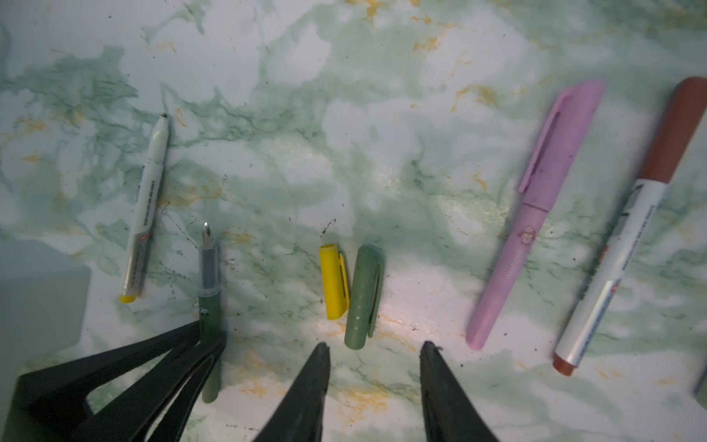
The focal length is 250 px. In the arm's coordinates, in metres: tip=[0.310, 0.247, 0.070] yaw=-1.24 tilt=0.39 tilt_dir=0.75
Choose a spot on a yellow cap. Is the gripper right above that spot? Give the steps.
Yellow cap: pixel (333, 281)
Spot straight below the gripper: (386, 291)
Gap right in the image ≈ -0.031 m
Gap up in the image ≈ 0.009 m
Image right, in the arm's axes = (cos(yaw), sin(yaw)) = (cos(-1.24), sin(-1.24)) = (0.325, -0.946)
Image up, in the arm's axes = (-sin(yaw), cos(yaw)) = (0.946, 0.325)
Move = gap right · image right + gap up · image up = -0.031 · (0.325, -0.946) + 0.009 · (0.946, 0.325) = (-0.002, 0.032) m
New position = tip + move = (0.310, 0.247) + (-0.002, 0.032) = (0.308, 0.279) m
Length of the move = √((-0.002)² + 0.032²) = 0.032 m
Lined up (within 0.02 m)? 0.032 ≥ 0.02, so no
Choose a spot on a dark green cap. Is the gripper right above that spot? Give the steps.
Dark green cap: pixel (363, 298)
Spot straight below the gripper: (386, 291)
Gap right in the image ≈ -0.013 m
Gap up in the image ≈ 0.000 m
Image right, in the arm's axes = (cos(yaw), sin(yaw)) = (cos(-1.24), sin(-1.24)) = (0.325, -0.946)
Image up, in the arm's axes = (-sin(yaw), cos(yaw)) = (0.946, 0.325)
Move = gap right · image right + gap up · image up = -0.013 · (0.325, -0.946) + 0.000 · (0.946, 0.325) = (-0.004, 0.012) m
New position = tip + move = (0.310, 0.247) + (-0.004, 0.012) = (0.306, 0.259) m
Length of the move = √((-0.004)² + 0.012²) = 0.013 m
Lined up (within 0.02 m)? 0.013 < 0.02, so yes
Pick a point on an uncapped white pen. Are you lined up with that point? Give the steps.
Uncapped white pen: pixel (147, 206)
Spot straight below the gripper: (386, 291)
Gap right in the image ≈ -0.161 m
Gap up in the image ≈ 0.049 m
Image right, in the arm's axes = (cos(yaw), sin(yaw)) = (cos(-1.24), sin(-1.24)) = (0.325, -0.946)
Image up, in the arm's axes = (-sin(yaw), cos(yaw)) = (0.946, 0.325)
Move = gap right · image right + gap up · image up = -0.161 · (0.325, -0.946) + 0.049 · (0.946, 0.325) = (-0.006, 0.168) m
New position = tip + move = (0.310, 0.247) + (-0.006, 0.168) = (0.304, 0.415) m
Length of the move = √((-0.006)² + 0.168²) = 0.168 m
Lined up (within 0.02 m)? 0.168 ≥ 0.02, so no
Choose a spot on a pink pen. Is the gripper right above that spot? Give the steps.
Pink pen: pixel (536, 214)
Spot straight below the gripper: (386, 291)
Gap right in the image ≈ 0.074 m
Gap up in the image ≈ 0.047 m
Image right, in the arm's axes = (cos(yaw), sin(yaw)) = (cos(-1.24), sin(-1.24)) = (0.325, -0.946)
Image up, in the arm's axes = (-sin(yaw), cos(yaw)) = (0.946, 0.325)
Move = gap right · image right + gap up · image up = 0.074 · (0.325, -0.946) + 0.047 · (0.946, 0.325) = (0.069, -0.055) m
New position = tip + move = (0.310, 0.247) + (0.069, -0.055) = (0.379, 0.192) m
Length of the move = √(0.069² + (-0.055)²) = 0.088 m
Lined up (within 0.02 m)? 0.088 ≥ 0.02, so no
